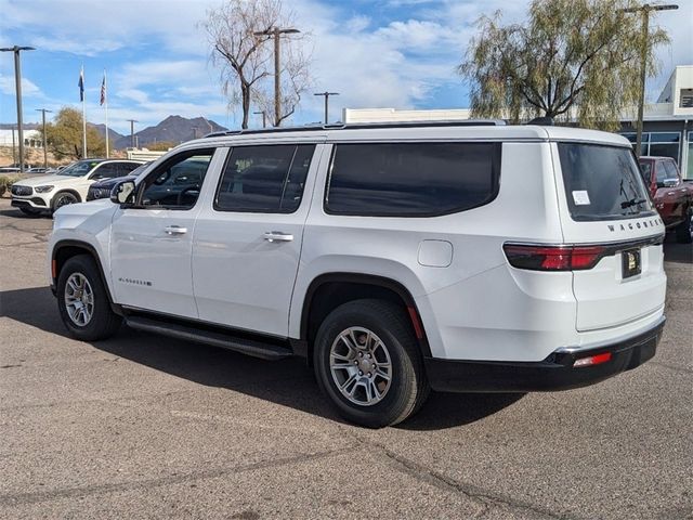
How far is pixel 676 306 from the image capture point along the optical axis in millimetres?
8242

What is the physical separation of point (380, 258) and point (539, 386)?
118cm

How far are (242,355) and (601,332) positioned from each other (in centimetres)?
332

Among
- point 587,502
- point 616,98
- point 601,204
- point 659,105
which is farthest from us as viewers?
point 659,105

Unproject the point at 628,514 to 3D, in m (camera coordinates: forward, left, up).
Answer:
(3.27, -1.37, -1.23)

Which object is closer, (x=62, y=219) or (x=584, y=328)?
(x=584, y=328)

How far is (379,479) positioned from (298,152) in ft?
7.64

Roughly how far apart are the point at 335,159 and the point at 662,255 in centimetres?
236

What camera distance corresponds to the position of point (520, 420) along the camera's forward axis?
4.50 m

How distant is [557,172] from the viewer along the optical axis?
12.3 feet

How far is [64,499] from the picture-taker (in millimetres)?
3406

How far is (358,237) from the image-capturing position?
13.9 ft

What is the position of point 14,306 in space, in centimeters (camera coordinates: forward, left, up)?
(803, 396, -55)

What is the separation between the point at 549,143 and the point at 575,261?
2.25ft

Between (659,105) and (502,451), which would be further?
(659,105)

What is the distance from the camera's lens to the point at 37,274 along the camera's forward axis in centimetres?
1027

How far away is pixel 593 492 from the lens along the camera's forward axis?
349cm

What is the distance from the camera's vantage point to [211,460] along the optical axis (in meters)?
3.86

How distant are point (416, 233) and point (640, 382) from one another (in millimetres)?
2526

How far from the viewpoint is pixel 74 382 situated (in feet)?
17.2

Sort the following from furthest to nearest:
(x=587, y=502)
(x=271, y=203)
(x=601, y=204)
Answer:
(x=271, y=203)
(x=601, y=204)
(x=587, y=502)

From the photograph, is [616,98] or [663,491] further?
[616,98]

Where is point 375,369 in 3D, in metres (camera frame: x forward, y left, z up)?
(4.32, -0.18, -0.71)
